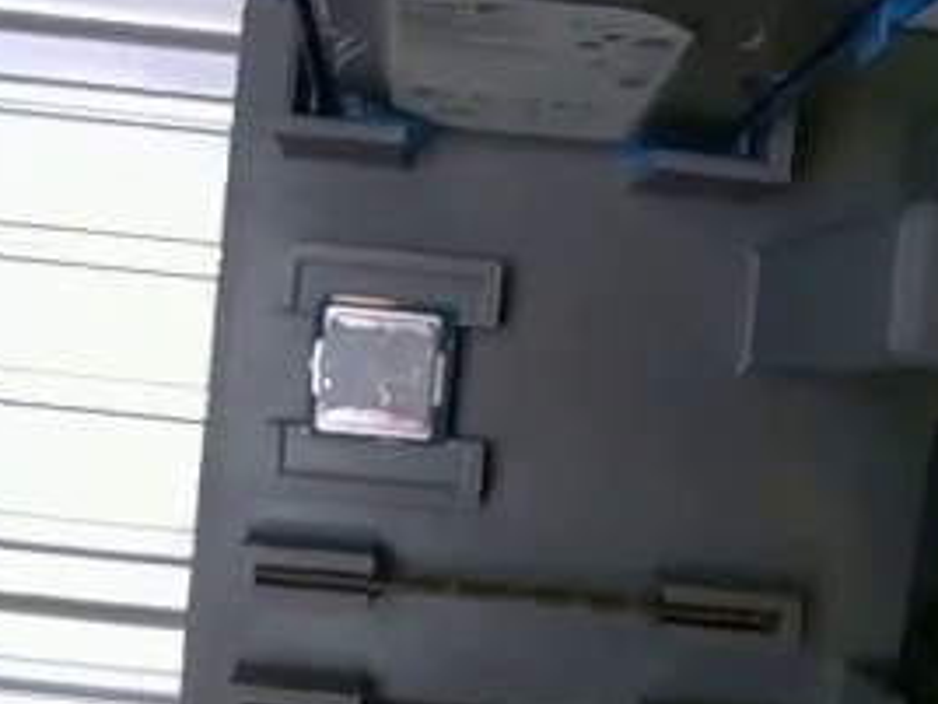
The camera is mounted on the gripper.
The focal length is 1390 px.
From where the picture was taken, the square silver processor chip is about 14 inches away.
